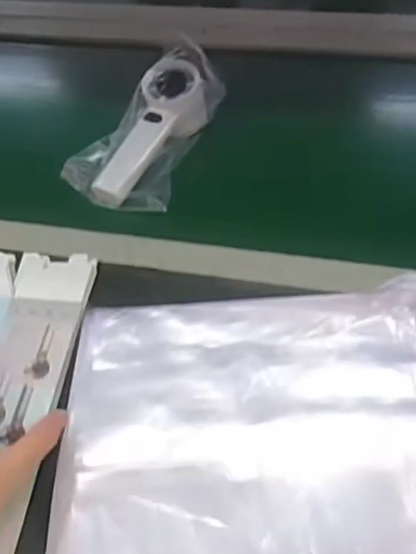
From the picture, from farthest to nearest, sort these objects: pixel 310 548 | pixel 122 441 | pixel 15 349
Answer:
pixel 15 349, pixel 122 441, pixel 310 548

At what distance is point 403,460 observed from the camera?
13.69 inches

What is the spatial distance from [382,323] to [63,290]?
0.245 metres

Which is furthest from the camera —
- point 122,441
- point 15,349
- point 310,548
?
point 15,349

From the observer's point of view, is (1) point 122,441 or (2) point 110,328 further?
(2) point 110,328

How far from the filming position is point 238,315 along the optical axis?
1.446ft

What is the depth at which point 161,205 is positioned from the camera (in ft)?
1.722

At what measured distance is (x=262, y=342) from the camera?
41.5cm

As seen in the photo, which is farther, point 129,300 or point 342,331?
point 129,300

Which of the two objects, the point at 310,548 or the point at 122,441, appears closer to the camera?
the point at 310,548

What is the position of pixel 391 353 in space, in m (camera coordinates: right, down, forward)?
(0.123, 0.052, 0.394)

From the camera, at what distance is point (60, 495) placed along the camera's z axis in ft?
1.237

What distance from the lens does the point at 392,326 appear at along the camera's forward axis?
0.410 meters

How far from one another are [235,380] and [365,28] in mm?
448

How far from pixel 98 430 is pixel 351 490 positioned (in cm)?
16.3

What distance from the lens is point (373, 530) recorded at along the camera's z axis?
0.335 metres

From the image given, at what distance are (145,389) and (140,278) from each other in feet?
0.377

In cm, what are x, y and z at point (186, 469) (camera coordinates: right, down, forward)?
(-1.3, 11.7, 36.1)

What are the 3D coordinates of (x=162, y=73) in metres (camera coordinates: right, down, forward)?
(-0.044, -0.198, 0.558)

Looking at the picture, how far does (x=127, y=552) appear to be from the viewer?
13.78 inches

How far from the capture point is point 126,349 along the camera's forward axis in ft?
1.430

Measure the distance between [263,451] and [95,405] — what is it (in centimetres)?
12.1

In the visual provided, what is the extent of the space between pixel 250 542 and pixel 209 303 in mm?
180
